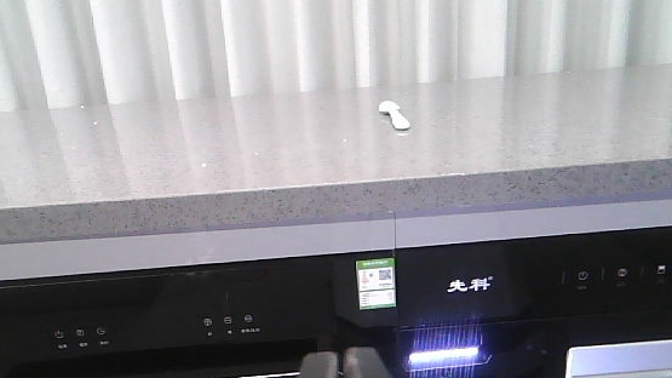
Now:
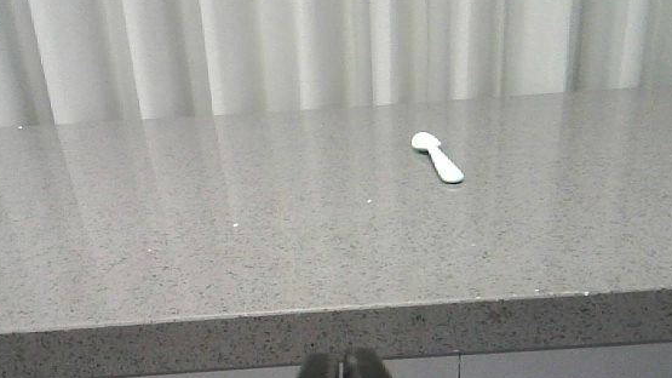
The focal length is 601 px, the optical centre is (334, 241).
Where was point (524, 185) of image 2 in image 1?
[449, 130]
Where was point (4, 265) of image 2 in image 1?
[112, 175]
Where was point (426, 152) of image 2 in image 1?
[388, 113]
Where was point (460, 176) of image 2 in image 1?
[408, 126]
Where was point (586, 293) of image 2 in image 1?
[463, 174]
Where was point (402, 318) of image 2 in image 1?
[358, 190]
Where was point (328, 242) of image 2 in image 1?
[316, 159]
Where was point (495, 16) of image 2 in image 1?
[449, 18]
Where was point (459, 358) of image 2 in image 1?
[395, 220]
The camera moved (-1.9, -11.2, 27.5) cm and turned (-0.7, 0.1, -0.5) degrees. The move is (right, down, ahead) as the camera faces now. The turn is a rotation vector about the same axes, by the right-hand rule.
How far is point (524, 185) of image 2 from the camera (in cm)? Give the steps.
In image 1: (449, 130)
Lens distortion: small
Without the rotation = (449, 130) rotated by (0.7, -0.1, 0.5) degrees = (449, 123)
Parallax in x = 449 - 524 = -75 px
Pixels from centre = 449 - 334 = 115 px
Depth = (focal length * move right - pixels from centre * move ahead) / parallax = (601 * (-1.9) - 115 * 27.5) / (-75) = (-1141.9 - 3162.5) / (-75) = -4304.4 / (-75) = 57.4 cm
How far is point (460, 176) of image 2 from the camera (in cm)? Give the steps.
In image 1: (408, 126)
Lens distortion: small
Without the rotation = (408, 126) rotated by (0.7, -0.1, 0.5) degrees = (408, 119)
Parallax in y = 119 - 176 = -57 px
Pixels from centre = 119 - 241 = -122 px
Depth = (focal length * move down - pixels from centre * move ahead) / parallax = (601 * (-11.2) - (-122) * 27.5) / (-57) = (-6731.2 - (-3355)) / (-57) = -3376.2 / (-57) = 59.2 cm
